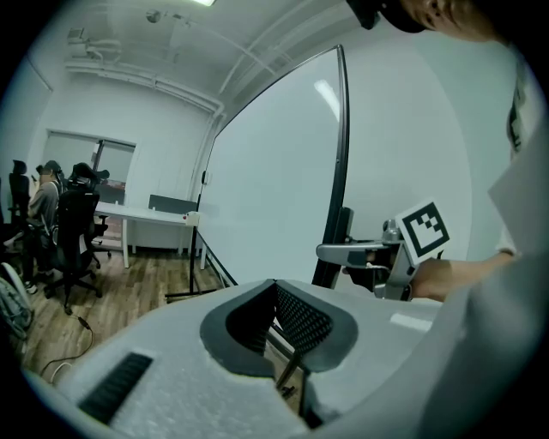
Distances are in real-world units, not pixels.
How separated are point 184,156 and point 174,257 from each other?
6.118ft

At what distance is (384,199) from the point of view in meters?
0.553

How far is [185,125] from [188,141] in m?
0.331

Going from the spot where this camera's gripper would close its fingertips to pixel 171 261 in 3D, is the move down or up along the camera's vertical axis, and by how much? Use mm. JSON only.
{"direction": "down", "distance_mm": 692}

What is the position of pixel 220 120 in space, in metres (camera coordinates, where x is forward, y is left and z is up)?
(2.311, 1.184, 2.096)

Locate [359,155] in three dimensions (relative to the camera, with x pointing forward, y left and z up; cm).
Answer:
(66.3, -51.6, 37.3)

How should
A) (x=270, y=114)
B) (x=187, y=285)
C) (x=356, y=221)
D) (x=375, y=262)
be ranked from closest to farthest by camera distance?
(x=375, y=262) → (x=270, y=114) → (x=356, y=221) → (x=187, y=285)

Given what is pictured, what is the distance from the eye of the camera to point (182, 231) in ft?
6.863

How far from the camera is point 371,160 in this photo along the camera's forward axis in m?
0.610

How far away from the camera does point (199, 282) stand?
1.540m

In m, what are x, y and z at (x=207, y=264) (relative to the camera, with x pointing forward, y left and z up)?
(2.069, 1.192, -0.841)

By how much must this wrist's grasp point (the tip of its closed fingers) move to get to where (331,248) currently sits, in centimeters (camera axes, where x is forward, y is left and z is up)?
(8.4, -8.2, 0.3)

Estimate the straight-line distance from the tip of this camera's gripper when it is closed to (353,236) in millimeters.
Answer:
688

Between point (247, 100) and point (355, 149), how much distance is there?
3318 millimetres

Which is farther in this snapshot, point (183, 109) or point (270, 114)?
point (183, 109)

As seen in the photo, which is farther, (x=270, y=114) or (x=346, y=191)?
(x=346, y=191)

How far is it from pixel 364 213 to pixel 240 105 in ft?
11.696

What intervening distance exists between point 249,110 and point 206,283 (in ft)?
6.457

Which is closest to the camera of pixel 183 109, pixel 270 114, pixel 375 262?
pixel 375 262

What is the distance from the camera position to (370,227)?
1.944ft

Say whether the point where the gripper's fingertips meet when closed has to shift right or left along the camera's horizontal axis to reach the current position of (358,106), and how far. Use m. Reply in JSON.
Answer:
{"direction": "right", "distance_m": 0.592}

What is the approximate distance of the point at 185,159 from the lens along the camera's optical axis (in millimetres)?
2035

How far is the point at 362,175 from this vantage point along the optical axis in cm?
64.6

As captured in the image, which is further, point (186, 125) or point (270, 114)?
point (186, 125)

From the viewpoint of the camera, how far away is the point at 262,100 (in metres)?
0.455

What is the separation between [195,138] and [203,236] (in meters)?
2.334

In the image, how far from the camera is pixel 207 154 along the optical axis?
7.530 ft
